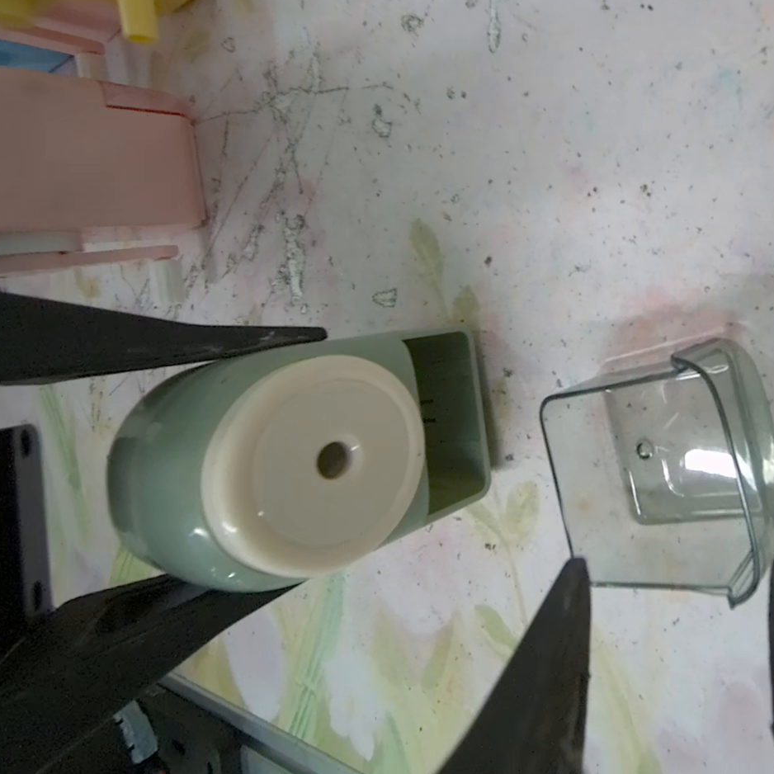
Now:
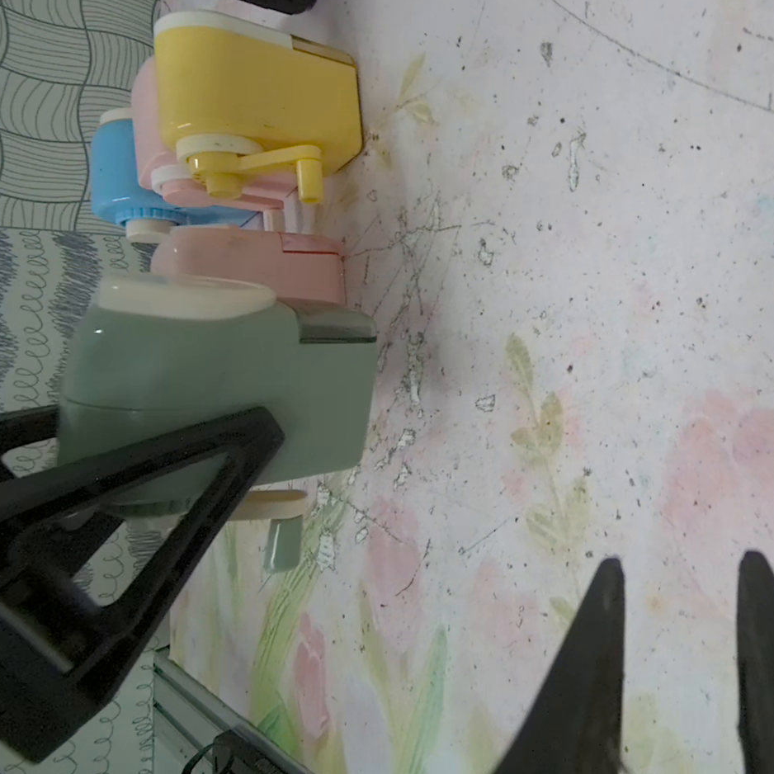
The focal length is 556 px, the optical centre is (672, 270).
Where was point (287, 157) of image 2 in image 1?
out of view
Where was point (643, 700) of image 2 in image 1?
hidden
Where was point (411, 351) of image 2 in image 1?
[289, 237]
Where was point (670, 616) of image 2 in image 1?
[598, 517]
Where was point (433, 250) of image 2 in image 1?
[313, 116]
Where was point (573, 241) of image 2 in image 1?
[493, 112]
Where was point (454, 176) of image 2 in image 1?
[338, 25]
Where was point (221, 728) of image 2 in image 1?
hidden
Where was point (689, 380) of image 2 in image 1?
[628, 275]
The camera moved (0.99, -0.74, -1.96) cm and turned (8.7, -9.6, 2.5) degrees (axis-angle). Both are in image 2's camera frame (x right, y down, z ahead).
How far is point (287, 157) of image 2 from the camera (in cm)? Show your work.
Match in image 1: out of view, so can't triangulate
Depth by eye ≈ 28.1 cm
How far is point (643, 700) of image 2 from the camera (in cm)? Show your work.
Match in image 1: hidden, so can't triangulate
Depth by eye ≈ 19.6 cm
